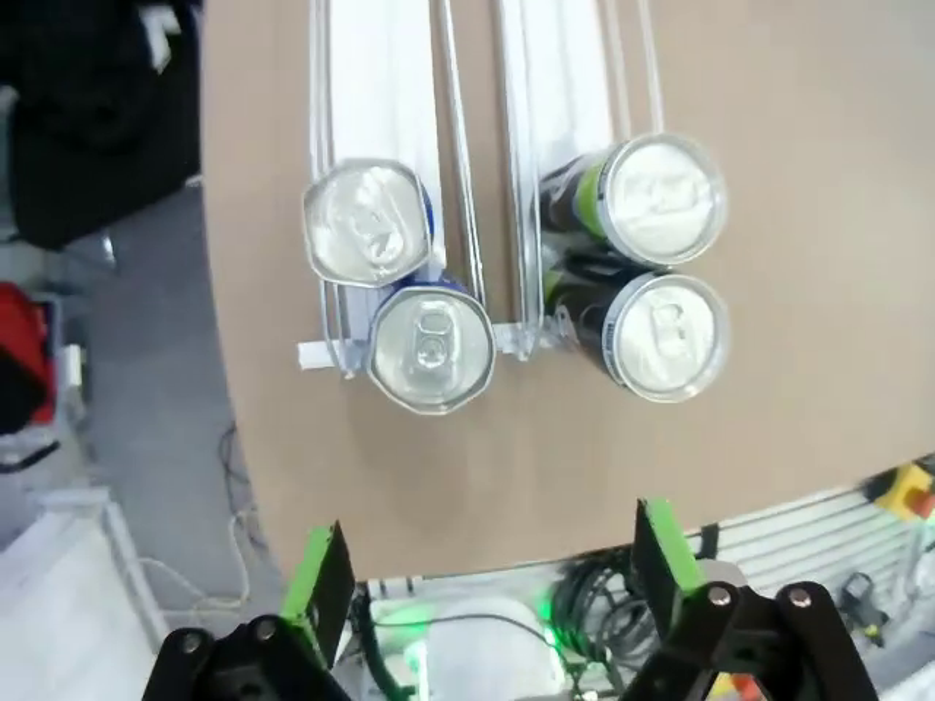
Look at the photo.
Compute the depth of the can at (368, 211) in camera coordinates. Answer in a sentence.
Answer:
From the viewpoint of this photo, the can at (368, 211) is 18.5 cm away.
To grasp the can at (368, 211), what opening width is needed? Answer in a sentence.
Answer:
The can at (368, 211) has a width of 4.7 cm.
